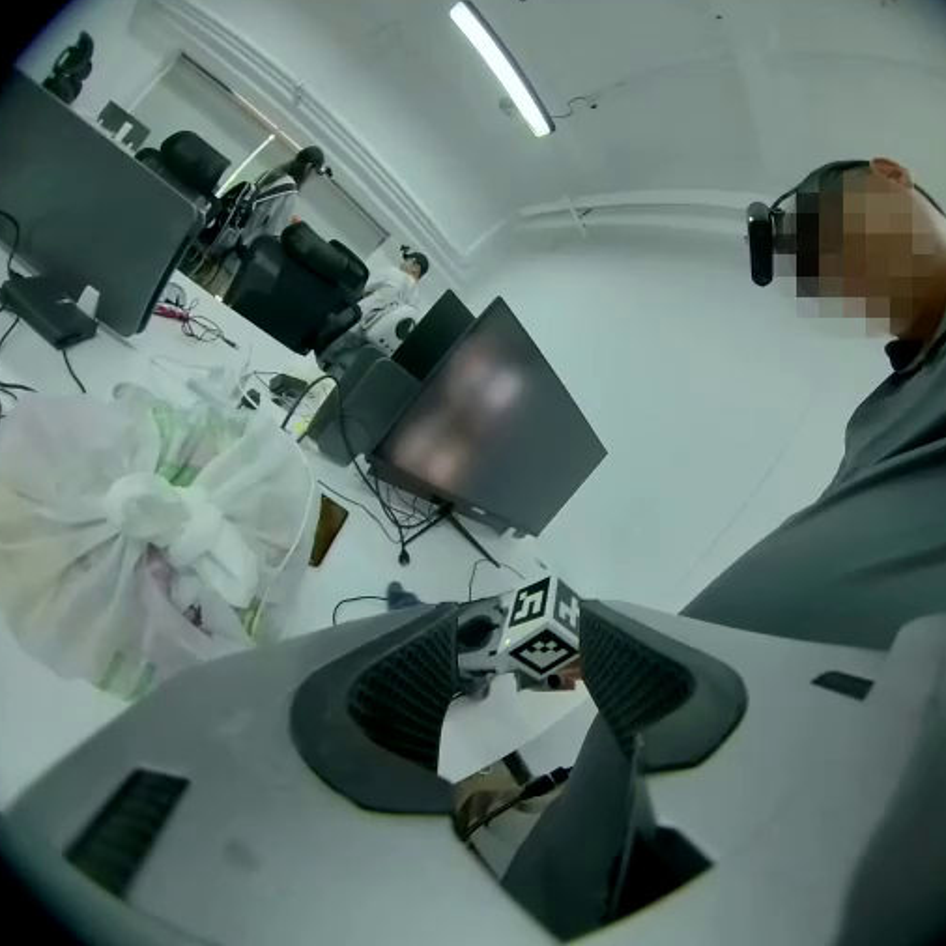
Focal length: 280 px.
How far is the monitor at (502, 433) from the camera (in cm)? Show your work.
Physical size ≈ 36.8 cm
Endpoints: (444, 502), (554, 372)
Size in pixels = √((554 − 444)² + (502 − 372)²) = 170 px
Distance = focal length × physical size / size in pixels = 280 × 36.8 / 170 = 60.6 cm
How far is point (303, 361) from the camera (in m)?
0.700
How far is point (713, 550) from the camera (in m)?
0.964
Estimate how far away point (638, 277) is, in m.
1.689
